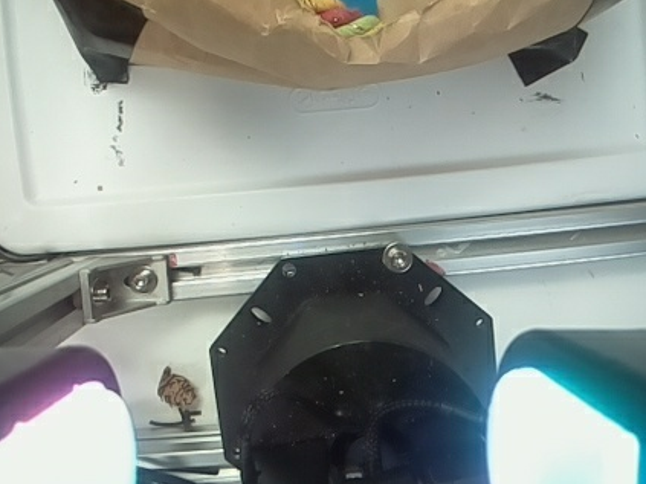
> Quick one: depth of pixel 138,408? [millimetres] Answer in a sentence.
Pixel 138,408 sits about 279 millimetres away.
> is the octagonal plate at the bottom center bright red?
No, the octagonal plate is black.
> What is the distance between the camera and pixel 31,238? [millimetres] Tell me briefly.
Estimated at 260 millimetres.
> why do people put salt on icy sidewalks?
Salt lowers the freezing point of water, so the ice melts.
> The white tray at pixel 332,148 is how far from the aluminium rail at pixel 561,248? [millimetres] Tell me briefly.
Just about 148 millimetres.
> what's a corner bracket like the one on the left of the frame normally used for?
joining frame rails together
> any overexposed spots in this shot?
Yes, the glowing areas in both lower corners are blown out to white.
